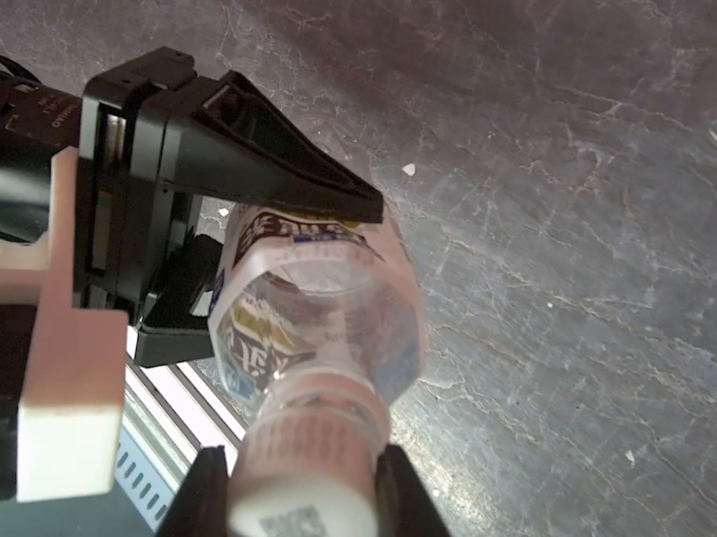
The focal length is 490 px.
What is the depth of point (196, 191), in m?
0.157
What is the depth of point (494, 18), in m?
0.342
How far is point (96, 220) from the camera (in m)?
0.165
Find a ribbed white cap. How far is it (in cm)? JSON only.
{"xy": [304, 517], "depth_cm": 8.5}
